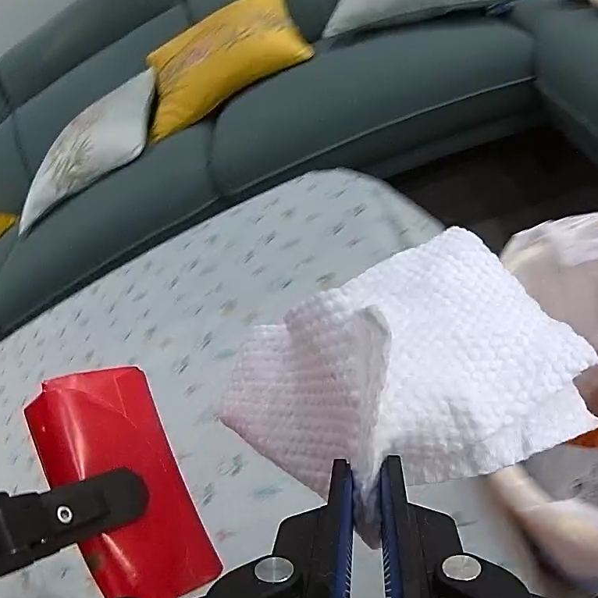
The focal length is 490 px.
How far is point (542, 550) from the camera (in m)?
0.24
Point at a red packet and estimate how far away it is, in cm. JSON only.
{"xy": [94, 421], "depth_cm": 14.8}
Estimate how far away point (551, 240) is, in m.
0.31
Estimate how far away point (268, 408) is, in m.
0.15
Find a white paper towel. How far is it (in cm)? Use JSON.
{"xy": [432, 361], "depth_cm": 13.1}
